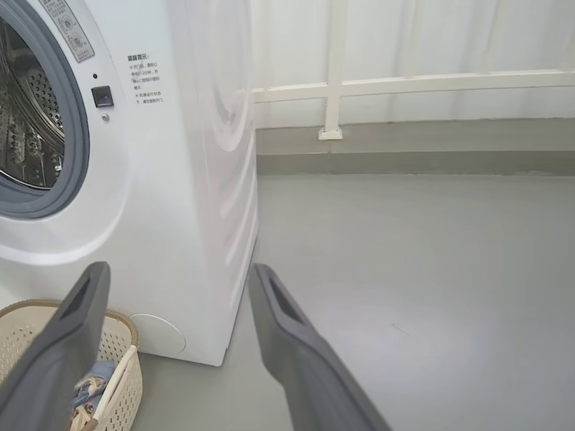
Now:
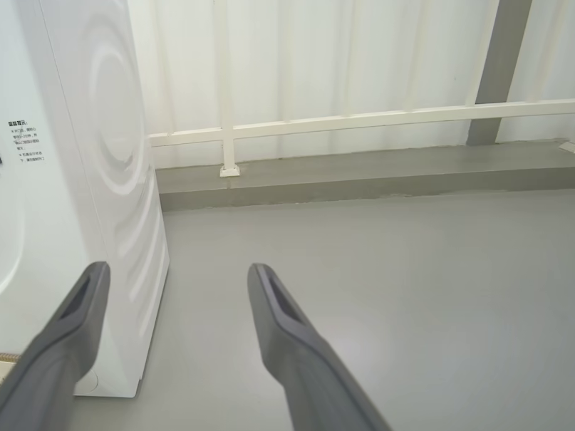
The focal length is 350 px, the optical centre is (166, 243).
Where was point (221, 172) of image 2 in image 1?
[321, 135]
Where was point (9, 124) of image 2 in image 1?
[129, 58]
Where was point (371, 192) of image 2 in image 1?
[504, 167]
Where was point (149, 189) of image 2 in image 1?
[249, 148]
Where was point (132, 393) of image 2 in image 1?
[218, 362]
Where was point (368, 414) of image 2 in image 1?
on the gripper
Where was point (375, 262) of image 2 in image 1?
[507, 250]
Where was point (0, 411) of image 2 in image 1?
on the gripper
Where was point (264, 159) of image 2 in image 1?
[370, 122]
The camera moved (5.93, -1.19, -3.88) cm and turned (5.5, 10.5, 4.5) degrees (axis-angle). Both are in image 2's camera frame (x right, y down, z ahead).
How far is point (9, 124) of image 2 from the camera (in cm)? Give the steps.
In image 1: (129, 58)
Lens distortion: small
Without the rotation = (129, 58) rotated by (-5.5, -10.5, -4.5) degrees = (52, 99)
Disparity in x = 52 - 9 = 43 px
Pixels from centre = 52 - 166 = -114 px
Depth = (focal length * move right - pixels from centre * move ahead) / disparity = (350 * 5.93 - (-114) * (-3.88)) / 43 = (2075.5 - 442.32) / 43 = 1633.18 / 43 = 38.0 cm
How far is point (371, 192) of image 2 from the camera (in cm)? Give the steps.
In image 1: (504, 167)
Lens distortion: too large to triangulate
Estimated depth: about 113.9 cm
